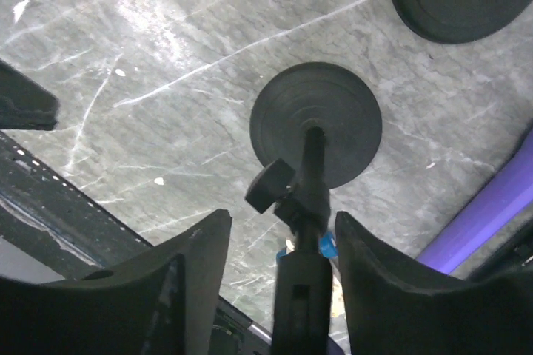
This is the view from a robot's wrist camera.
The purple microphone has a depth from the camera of 268 mm.
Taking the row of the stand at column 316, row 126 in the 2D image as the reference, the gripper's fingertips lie below it.
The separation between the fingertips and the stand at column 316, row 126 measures 147 mm.
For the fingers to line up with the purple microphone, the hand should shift 199 mm to the right.
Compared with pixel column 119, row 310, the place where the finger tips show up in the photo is higher.
